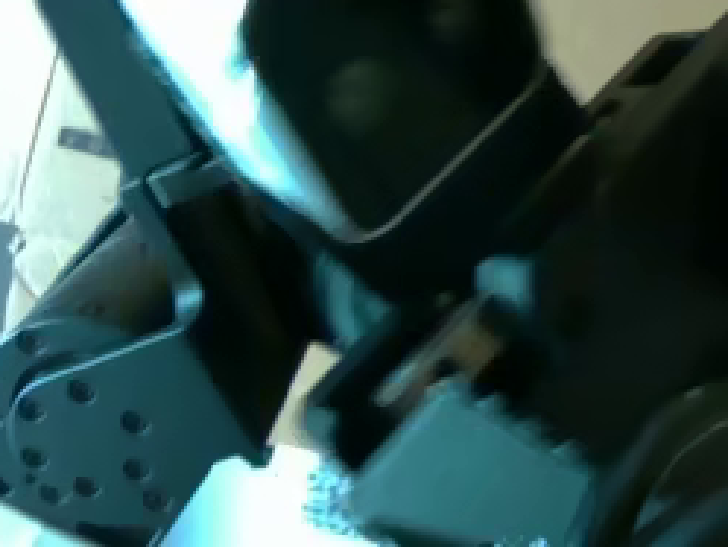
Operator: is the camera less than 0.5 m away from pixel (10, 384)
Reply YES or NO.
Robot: YES.
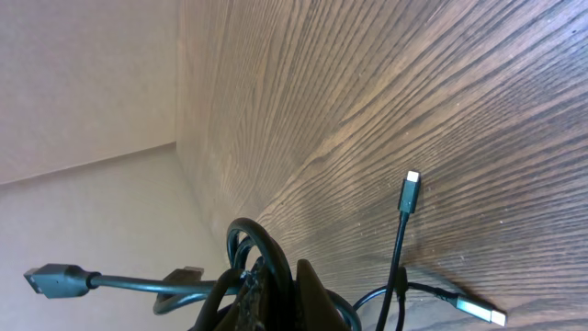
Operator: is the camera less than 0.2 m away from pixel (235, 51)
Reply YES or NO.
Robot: NO.
